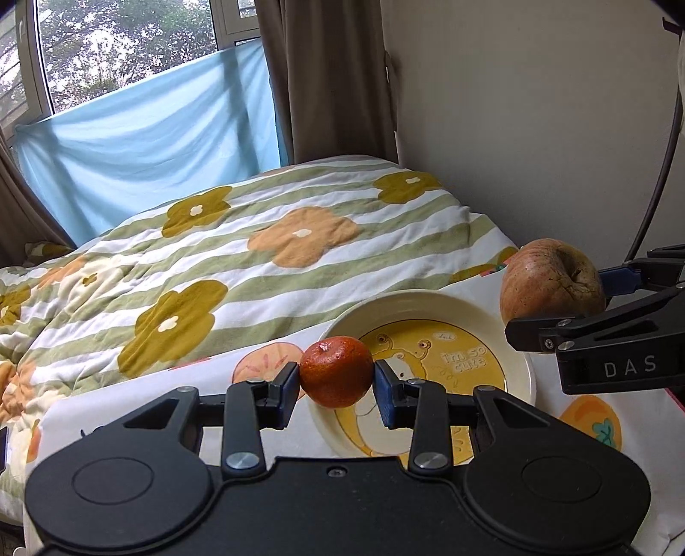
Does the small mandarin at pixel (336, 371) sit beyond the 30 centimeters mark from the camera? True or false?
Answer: False
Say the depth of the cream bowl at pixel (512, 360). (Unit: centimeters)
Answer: 25.5
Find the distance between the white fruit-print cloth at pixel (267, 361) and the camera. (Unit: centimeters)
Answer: 31.7
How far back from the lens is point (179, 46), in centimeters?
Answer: 102.7
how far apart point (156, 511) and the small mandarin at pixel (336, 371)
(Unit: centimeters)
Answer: 10.1
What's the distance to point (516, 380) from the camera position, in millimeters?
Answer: 242
